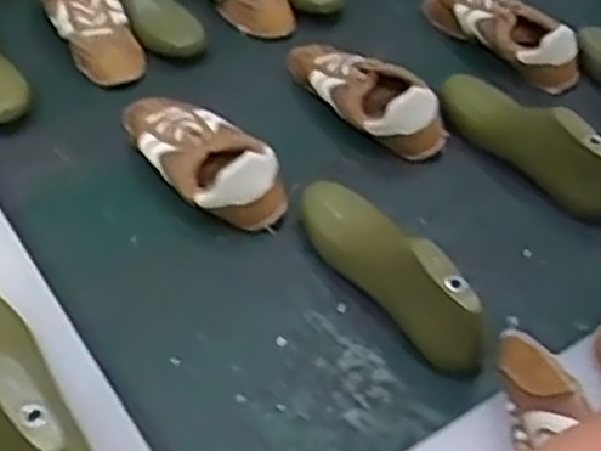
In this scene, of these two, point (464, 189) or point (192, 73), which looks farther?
point (192, 73)

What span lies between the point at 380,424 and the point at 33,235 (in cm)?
36.5

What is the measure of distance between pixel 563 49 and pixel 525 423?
62.6cm

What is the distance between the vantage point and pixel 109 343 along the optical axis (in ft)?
2.470

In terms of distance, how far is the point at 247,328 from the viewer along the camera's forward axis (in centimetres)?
79.0

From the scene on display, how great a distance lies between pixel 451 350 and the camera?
0.750 m

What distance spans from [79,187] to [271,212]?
200mm

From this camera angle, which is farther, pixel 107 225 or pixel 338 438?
pixel 107 225

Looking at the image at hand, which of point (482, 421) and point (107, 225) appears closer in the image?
point (482, 421)

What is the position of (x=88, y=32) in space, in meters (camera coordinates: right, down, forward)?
(-0.257, -0.233, 1.042)

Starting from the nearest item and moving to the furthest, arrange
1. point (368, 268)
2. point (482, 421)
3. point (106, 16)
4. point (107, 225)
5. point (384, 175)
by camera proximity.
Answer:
1. point (482, 421)
2. point (368, 268)
3. point (107, 225)
4. point (384, 175)
5. point (106, 16)

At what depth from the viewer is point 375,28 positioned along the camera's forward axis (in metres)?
1.257

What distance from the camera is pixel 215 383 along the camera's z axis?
742 millimetres

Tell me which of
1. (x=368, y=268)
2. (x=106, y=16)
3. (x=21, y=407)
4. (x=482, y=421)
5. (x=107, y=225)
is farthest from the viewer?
(x=106, y=16)

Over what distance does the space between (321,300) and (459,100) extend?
34.1 cm

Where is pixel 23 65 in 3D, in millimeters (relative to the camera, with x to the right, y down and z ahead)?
(-343, -199, 1070)

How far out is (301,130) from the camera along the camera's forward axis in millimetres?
997

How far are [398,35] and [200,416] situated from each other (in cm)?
69.9

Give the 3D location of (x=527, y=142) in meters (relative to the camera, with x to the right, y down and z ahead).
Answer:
(0.245, -0.089, 0.928)

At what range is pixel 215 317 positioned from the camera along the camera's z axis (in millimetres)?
792

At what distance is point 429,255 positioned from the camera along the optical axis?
2.424 ft

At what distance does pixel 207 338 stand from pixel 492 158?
397 mm

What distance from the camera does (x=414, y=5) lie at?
1.204 metres
